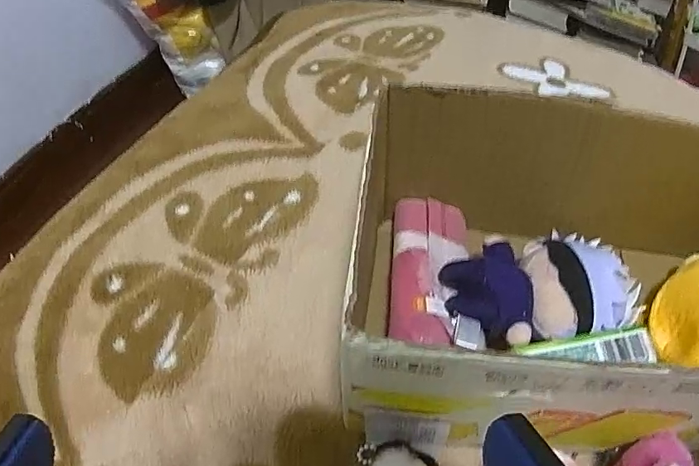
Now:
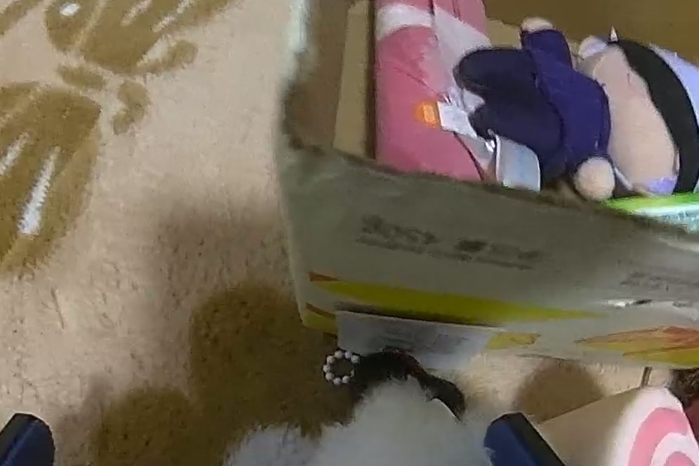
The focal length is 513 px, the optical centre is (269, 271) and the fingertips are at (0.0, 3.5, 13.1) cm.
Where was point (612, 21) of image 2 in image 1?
[556, 220]
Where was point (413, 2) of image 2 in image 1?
[416, 230]
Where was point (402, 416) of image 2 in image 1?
[400, 464]
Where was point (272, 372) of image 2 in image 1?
[325, 458]
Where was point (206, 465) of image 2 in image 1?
out of view
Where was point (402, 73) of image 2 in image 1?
[407, 279]
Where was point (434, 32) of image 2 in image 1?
[427, 251]
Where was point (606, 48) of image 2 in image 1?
[539, 248]
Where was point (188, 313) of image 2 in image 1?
[275, 421]
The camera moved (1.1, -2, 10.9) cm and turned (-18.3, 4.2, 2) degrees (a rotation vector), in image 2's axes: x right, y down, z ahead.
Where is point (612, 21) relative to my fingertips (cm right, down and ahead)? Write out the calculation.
Match in image 1: (556, 220)
Lens distortion: too large to triangulate
Estimated depth: about 16.1 cm
Right of the camera: about 14.5 cm
Down from the camera: about -10.6 cm
Offset = (right, down, depth) - fingertips = (14.5, -10.6, 16.1) - (0.0, 3.5, 13.1) = (14.5, -14.1, 3.0) cm
Between the fingers? no
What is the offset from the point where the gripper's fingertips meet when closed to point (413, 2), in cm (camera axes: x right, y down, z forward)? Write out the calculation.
Match in image 1: (416, 230)
Lens distortion: too large to triangulate
Estimated depth: about 15.6 cm
Right of the camera: about 5.0 cm
Down from the camera: about -9.3 cm
Offset = (right, down, depth) - fingertips = (5.0, -9.3, 15.6) - (0.0, 3.5, 13.1) = (5.0, -12.8, 2.5) cm
Between the fingers? no
